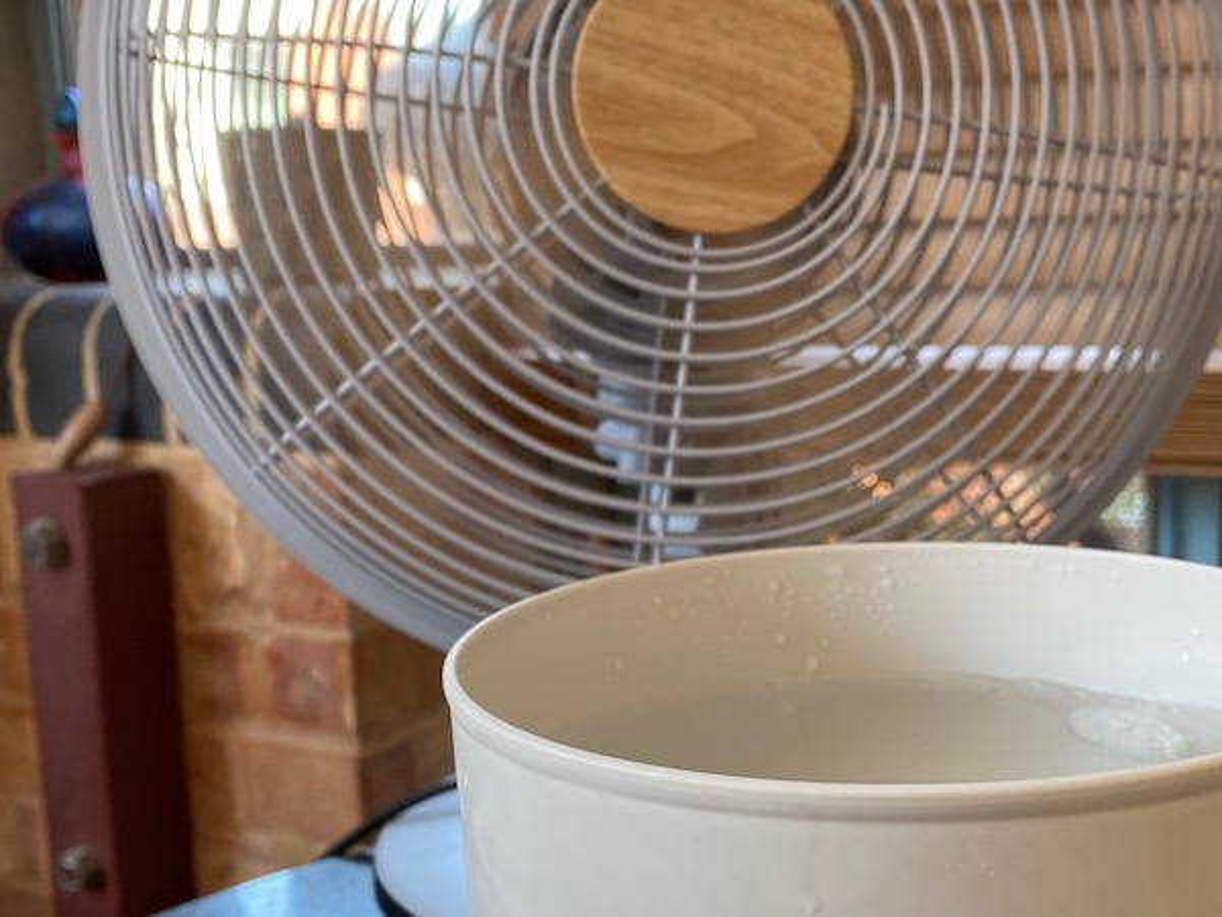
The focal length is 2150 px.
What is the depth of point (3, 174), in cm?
173.6
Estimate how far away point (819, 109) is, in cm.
98.1
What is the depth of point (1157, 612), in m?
0.898
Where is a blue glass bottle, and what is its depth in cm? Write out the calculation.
Location: (56, 212)
Edges: (49, 278), (70, 88)
Apparent size = √((70 - 49)² + (278 - 88)²) = 191 px
Physical size ≈ 13.0 cm
Distance = focal length · physical size / apparent size = 2150 · 13.0 / 191 = 146.3 cm
